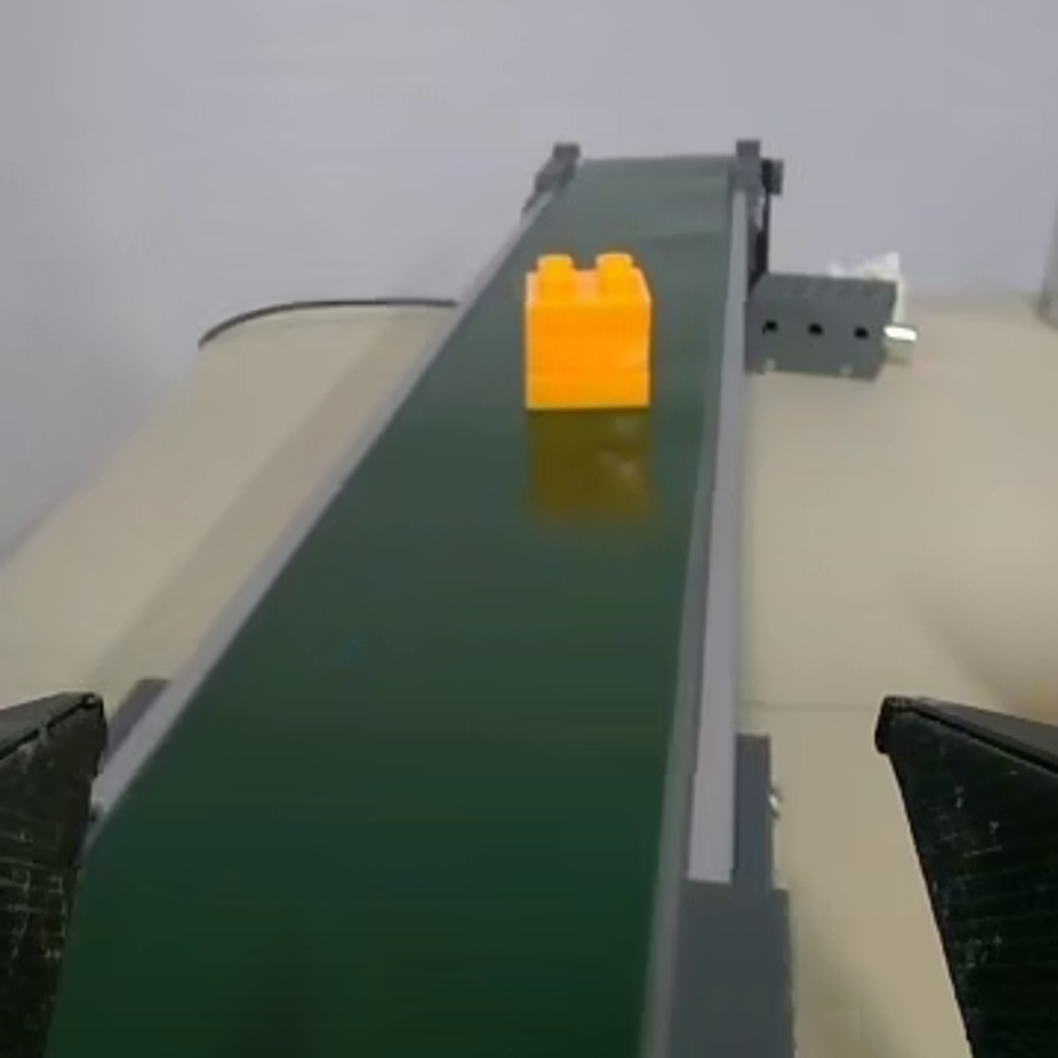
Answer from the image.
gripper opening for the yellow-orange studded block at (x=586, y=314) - 3 cm.
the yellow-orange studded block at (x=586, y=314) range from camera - 30 cm.
